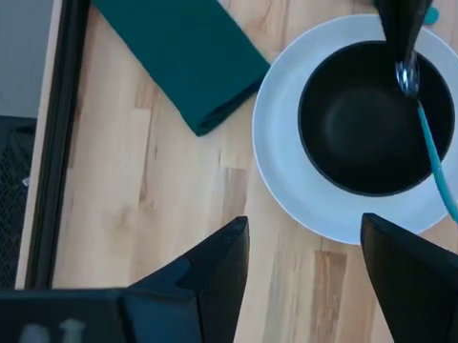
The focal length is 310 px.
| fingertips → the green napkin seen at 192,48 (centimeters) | 32.5 |
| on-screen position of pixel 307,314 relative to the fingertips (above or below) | below |
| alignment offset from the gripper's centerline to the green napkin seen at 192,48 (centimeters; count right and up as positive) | (-10.9, 7.3) |
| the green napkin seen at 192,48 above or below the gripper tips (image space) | above |
